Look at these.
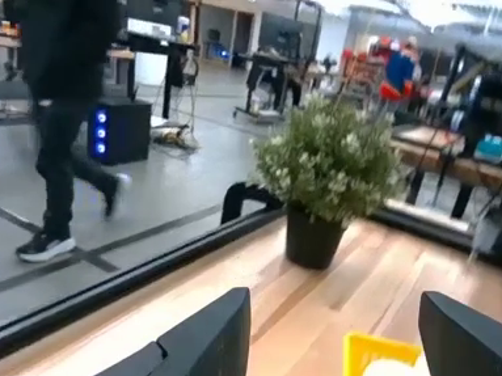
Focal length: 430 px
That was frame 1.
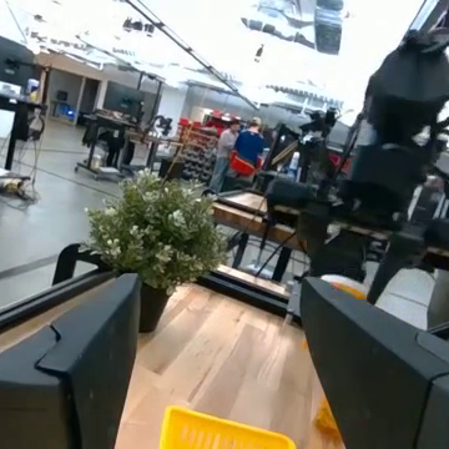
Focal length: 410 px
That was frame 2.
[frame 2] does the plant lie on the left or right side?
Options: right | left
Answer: left
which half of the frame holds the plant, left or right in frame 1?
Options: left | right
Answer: right
